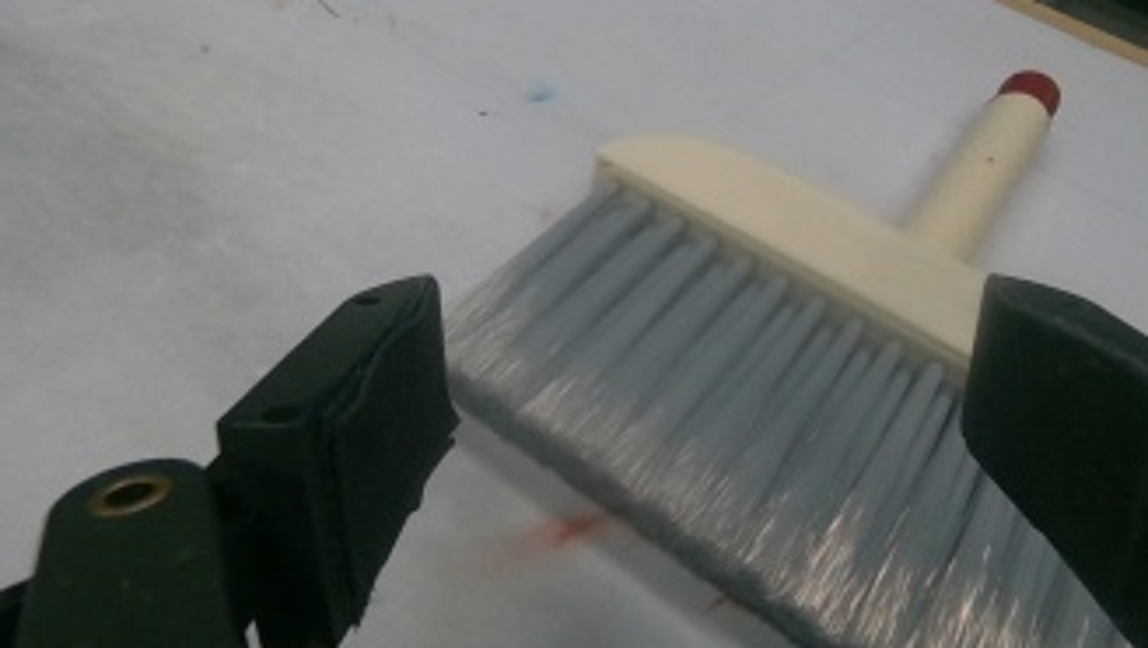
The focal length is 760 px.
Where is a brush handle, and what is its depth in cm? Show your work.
Location: (964, 201)
Opposite edges: (962, 145), (1018, 181)
Size in pixels = √((1018 − 962)² + (181 − 145)²) = 67 px
Actual size ≈ 1.9 cm
Depth = focal length × actual size ÷ size in pixels = 760 × 1.9 ÷ 67 = 21.6 cm
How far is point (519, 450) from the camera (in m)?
0.151
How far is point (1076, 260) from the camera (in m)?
0.238
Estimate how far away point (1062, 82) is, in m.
0.337
